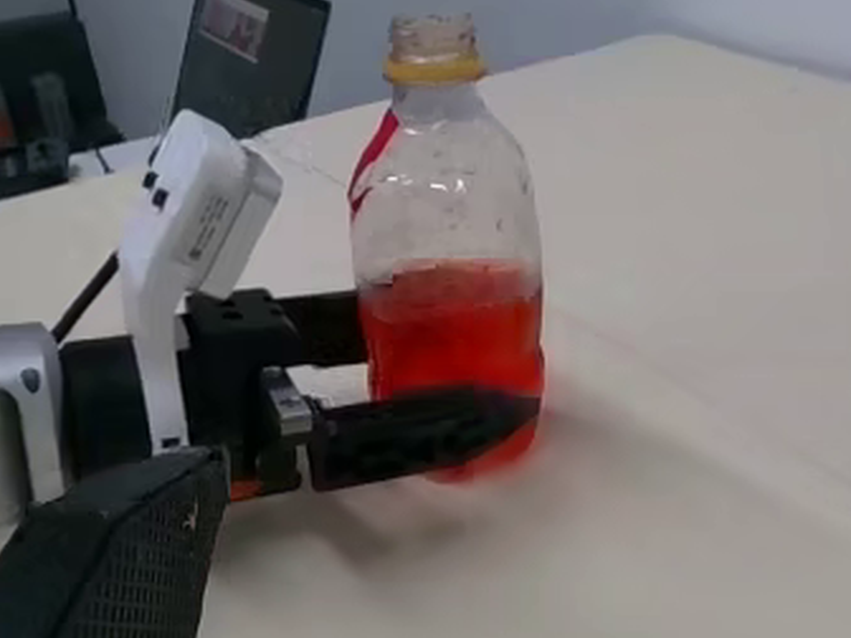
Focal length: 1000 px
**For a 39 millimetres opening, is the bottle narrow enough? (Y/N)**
N

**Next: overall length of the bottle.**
~112 millimetres

